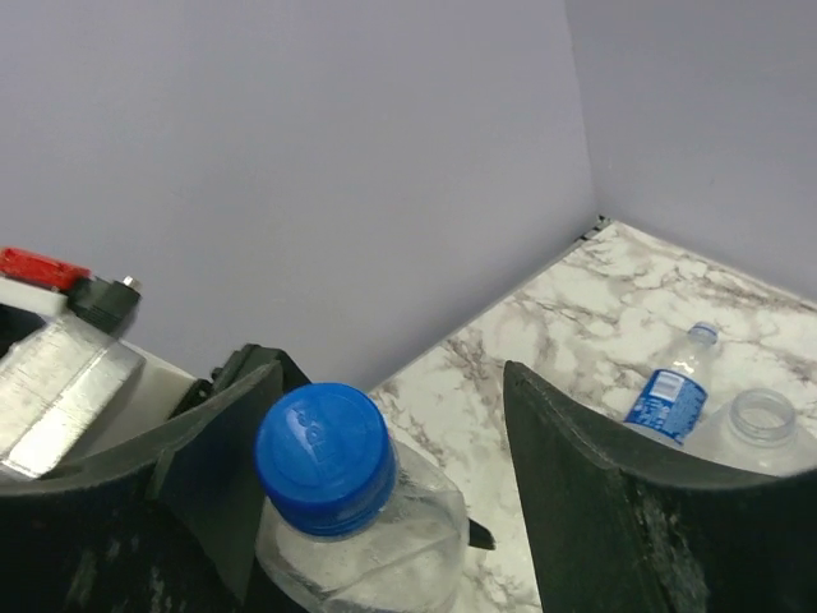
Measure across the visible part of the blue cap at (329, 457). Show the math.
Physical size ≈ 2.8 cm
Edge pixels: (260, 481), (390, 438)
Size in pixels = √((390 - 260)² + (481 - 438)²) = 137 px
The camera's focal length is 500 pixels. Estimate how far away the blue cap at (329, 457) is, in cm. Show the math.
Distance = focal length · physical size / size in pixels = 500 · 2.8 / 137 = 10.2 cm
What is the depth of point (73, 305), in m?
0.14
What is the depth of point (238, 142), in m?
0.55
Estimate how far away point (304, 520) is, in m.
0.10
